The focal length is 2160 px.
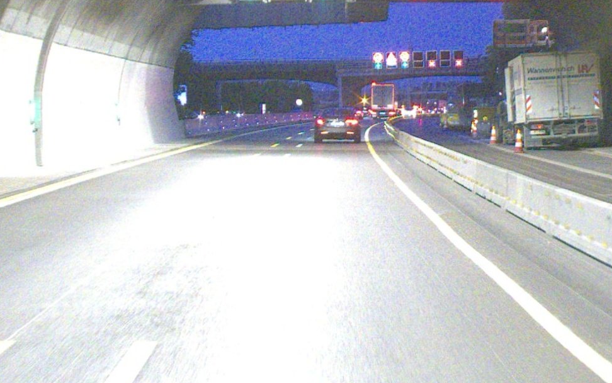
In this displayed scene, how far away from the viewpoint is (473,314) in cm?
1568

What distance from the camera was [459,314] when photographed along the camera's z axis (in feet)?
52.2

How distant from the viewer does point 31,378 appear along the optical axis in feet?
39.0

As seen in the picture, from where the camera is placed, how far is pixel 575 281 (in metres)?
18.9

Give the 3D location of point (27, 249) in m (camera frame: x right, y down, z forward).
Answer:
(-2.85, 0.59, 22.14)

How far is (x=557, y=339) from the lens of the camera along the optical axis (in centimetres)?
1411

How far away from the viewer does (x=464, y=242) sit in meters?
24.0

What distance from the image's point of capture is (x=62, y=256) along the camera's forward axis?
2113 cm

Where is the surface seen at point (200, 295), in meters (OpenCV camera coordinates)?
(-0.84, 0.82, 17.30)

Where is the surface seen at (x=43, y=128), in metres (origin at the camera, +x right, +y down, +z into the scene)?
(-5.95, -1.43, 48.95)

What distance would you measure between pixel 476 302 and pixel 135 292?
273 cm

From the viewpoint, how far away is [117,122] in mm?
64196

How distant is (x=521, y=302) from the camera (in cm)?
1680

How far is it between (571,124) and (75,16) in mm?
24588

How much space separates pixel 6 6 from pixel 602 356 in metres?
31.5
